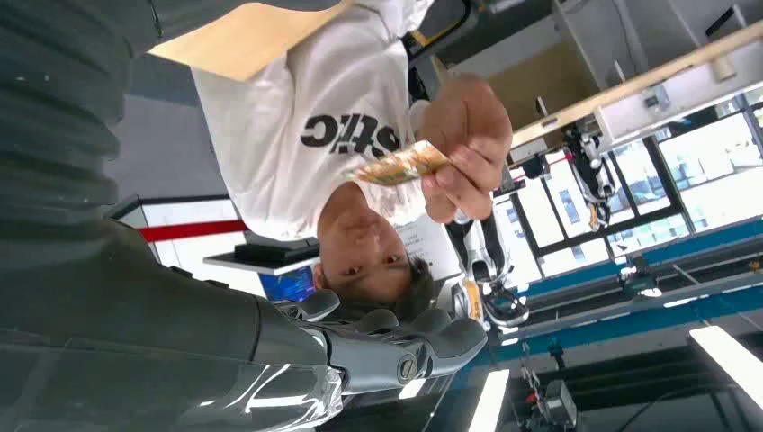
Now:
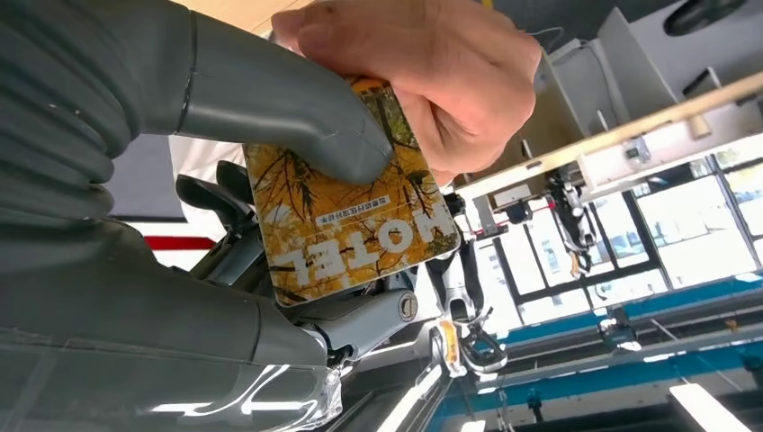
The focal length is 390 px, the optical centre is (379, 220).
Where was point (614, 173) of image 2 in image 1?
[632, 123]
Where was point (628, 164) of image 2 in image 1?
[647, 113]
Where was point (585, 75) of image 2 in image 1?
[601, 22]
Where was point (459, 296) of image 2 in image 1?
[480, 258]
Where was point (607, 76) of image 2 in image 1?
[625, 21]
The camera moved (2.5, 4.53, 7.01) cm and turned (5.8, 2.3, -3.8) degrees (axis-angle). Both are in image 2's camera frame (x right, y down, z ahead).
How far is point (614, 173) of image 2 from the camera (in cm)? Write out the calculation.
In image 1: (632, 123)
Lens distortion: small
Without the rotation = (632, 123) rotated by (-5.8, -2.3, 3.8) degrees = (611, 181)
Parallax in y = 181 − 173 = 8 px, too small to triangulate
Estimated depth ≈ 255.1 cm
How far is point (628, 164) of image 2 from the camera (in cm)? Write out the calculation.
In image 1: (647, 113)
Lens distortion: small
Without the rotation = (647, 113) rotated by (-5.8, -2.3, 3.8) degrees = (625, 173)
Parallax in y = 173 − 164 = 9 px, too small to triangulate
Estimated depth ≈ 252.7 cm
